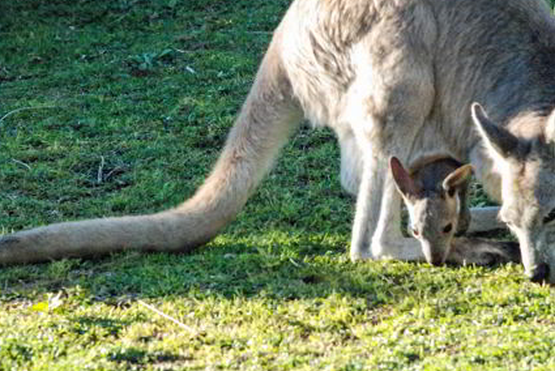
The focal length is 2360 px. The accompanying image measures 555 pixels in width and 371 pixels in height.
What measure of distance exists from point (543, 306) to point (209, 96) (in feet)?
18.1

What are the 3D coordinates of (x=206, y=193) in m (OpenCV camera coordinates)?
(-0.30, 0.04, 10.03)

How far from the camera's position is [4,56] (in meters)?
15.5

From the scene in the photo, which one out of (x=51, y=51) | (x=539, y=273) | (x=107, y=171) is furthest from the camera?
(x=51, y=51)

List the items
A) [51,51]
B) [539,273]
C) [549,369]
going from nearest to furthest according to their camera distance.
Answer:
[549,369] < [539,273] < [51,51]

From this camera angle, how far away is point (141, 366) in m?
7.68

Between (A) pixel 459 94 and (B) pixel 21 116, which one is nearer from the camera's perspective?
(A) pixel 459 94

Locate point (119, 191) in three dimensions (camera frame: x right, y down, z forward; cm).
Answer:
(-76, 3, 1139)

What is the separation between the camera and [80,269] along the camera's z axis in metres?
9.52

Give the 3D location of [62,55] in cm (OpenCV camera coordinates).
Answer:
(-140, -84, 1535)

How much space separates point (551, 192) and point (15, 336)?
2.00m

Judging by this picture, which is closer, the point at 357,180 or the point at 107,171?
the point at 357,180

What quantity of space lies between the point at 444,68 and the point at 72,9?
24.9 ft

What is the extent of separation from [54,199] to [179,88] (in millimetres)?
2729

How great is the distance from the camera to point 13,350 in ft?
25.7

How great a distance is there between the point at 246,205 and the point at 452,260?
1.82 meters

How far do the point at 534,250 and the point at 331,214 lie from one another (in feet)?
7.29

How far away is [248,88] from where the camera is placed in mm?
13629

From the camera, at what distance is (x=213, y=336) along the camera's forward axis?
8.15 metres

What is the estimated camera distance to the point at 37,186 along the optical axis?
11538 millimetres

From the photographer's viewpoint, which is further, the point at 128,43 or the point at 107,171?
the point at 128,43

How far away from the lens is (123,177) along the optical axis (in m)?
11.7

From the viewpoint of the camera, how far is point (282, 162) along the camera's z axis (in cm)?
1190
